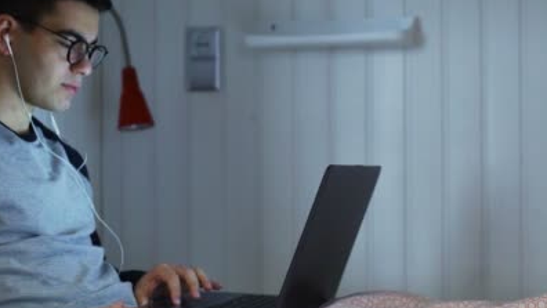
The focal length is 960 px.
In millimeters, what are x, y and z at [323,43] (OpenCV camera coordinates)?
(114, -249, 2166)

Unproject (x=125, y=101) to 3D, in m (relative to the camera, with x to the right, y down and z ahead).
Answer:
(-0.34, -0.12, 2.17)

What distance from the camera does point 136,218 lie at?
2299mm

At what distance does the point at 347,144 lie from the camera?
2196 mm

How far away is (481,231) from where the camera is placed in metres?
2.14

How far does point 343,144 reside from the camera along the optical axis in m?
2.20

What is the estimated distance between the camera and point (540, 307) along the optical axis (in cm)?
147

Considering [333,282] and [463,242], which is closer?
[333,282]

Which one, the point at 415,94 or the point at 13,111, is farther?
the point at 415,94

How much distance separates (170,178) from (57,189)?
77 cm

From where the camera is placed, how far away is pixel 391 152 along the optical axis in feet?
7.14

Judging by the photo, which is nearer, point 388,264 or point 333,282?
point 333,282

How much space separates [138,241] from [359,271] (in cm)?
54

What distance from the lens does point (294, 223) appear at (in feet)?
7.30

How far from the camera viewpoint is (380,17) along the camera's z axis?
217 cm

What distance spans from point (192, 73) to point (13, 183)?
0.88 meters

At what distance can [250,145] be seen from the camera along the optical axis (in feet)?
7.36

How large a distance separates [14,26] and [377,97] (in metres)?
0.93

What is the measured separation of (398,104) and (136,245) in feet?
2.32

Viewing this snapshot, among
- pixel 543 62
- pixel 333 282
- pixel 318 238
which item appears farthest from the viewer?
pixel 543 62

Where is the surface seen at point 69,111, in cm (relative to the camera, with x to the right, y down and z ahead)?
(-46, -10, 217)

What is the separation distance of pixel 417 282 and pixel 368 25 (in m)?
0.59

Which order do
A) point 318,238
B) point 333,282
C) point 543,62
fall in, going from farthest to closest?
point 543,62, point 333,282, point 318,238
